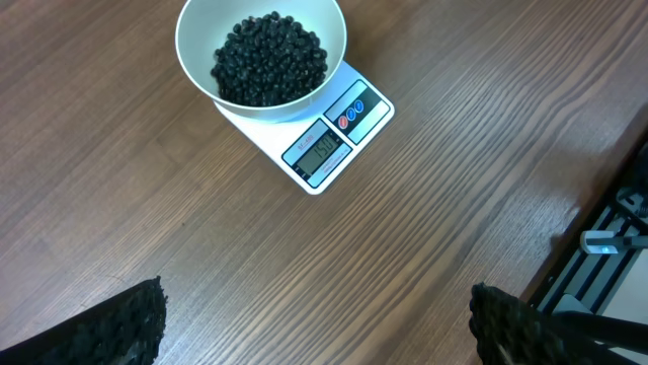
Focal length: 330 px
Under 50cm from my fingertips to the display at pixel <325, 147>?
yes
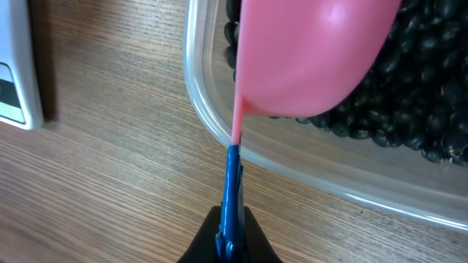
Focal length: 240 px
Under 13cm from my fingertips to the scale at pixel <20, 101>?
no
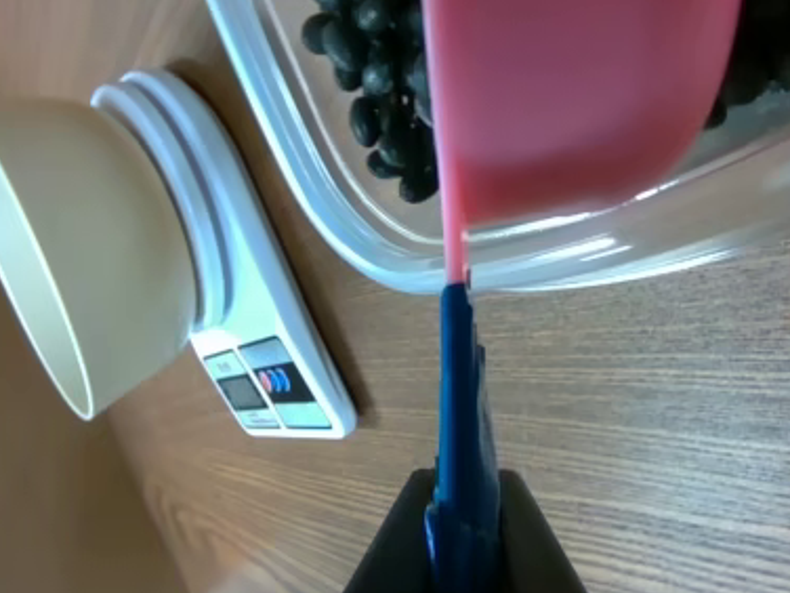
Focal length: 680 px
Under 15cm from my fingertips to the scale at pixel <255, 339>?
no
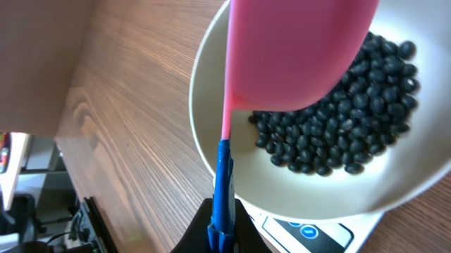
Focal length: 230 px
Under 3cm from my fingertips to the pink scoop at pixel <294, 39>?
no
